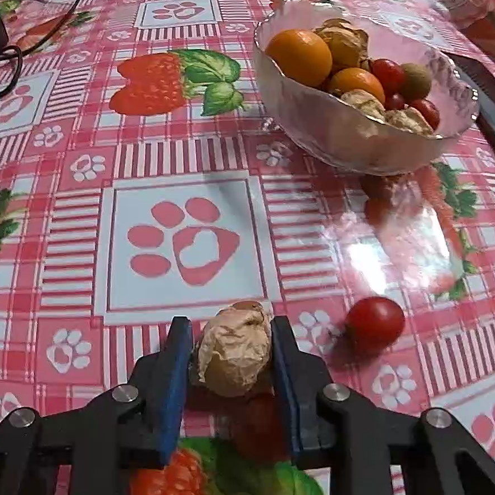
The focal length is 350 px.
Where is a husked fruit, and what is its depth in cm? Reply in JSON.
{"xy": [235, 353], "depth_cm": 9.9}
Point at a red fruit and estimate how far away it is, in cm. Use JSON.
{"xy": [260, 426], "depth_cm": 10.1}
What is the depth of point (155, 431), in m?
0.069
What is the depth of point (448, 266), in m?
0.142
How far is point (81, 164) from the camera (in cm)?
16.5
